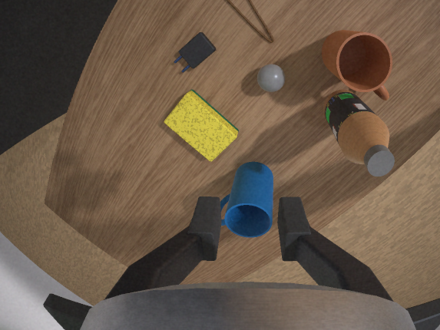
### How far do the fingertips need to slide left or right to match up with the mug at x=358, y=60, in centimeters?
16.1 cm right

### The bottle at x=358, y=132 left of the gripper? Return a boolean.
False

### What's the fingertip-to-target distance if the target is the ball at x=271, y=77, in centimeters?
25.0 cm

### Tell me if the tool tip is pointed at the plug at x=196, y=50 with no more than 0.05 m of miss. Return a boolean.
False

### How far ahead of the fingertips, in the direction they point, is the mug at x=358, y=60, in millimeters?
269 mm

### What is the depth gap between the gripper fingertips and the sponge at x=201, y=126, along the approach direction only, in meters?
0.274 m

